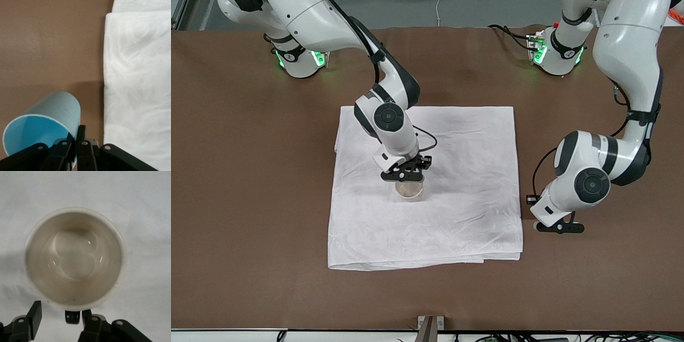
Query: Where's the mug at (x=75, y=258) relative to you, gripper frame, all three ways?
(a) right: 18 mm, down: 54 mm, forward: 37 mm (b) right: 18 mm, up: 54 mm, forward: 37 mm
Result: b
